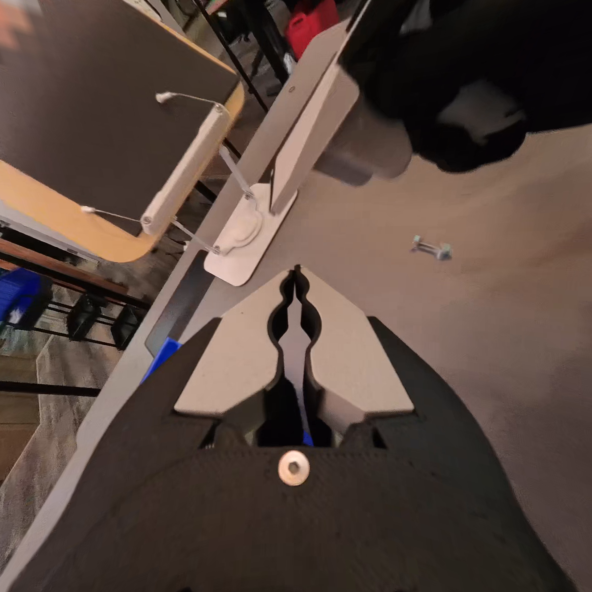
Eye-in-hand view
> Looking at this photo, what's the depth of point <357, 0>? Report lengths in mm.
Approximately 2211 mm.
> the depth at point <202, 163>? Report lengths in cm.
Approximately 37.0 cm.
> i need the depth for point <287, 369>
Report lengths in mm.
339 mm, roughly.
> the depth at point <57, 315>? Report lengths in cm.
Around 338.4 cm.
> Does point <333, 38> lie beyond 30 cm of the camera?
yes
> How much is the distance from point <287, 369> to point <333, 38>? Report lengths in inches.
32.3 in or so.
